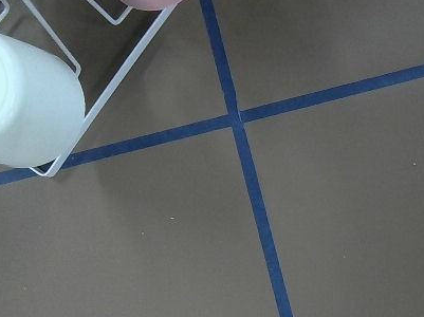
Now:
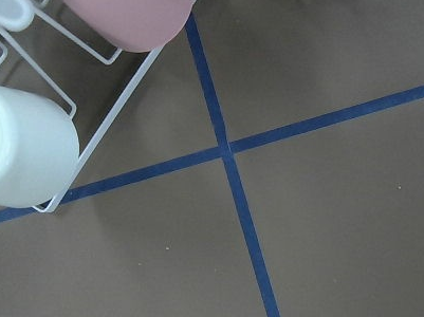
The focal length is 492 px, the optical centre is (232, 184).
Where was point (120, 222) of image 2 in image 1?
[123, 190]
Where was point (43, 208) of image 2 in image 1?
[44, 172]
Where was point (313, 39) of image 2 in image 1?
[331, 7]
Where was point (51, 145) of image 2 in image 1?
[56, 100]
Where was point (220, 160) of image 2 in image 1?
[230, 129]
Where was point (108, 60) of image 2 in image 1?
[116, 20]
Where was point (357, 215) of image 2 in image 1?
[369, 191]
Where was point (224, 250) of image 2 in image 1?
[230, 223]
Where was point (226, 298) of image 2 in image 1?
[231, 272]
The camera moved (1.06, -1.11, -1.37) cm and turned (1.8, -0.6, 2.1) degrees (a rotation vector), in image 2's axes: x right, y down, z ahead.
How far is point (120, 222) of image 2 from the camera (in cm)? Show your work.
In image 1: (123, 190)
Lens distortion: small
Without the rotation = (123, 190) rotated by (-1.8, 0.6, -2.1) degrees = (129, 209)
Disparity in y = 209 - 222 = -13 px
Pixels from centre = 209 - 184 = 25 px
Depth = (focal length * move down - pixels from centre * move ahead) / disparity = (492 * (-1.11) - 25 * (-1.37)) / (-13) = (-546.12 - (-34.25)) / (-13) = -511.87 / (-13) = 39.4 cm
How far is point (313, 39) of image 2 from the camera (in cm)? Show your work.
In image 1: (331, 7)
Lens distortion: small
Without the rotation = (331, 7) rotated by (-1.8, 0.6, -2.1) degrees = (329, 20)
Disparity in y = 20 - 39 = -19 px
Pixels from centre = 20 - 184 = -164 px
Depth = (focal length * move down - pixels from centre * move ahead) / disparity = (492 * (-1.11) - (-164) * (-1.37)) / (-19) = (-546.12 - 224.68) / (-19) = -770.8 / (-19) = 40.6 cm
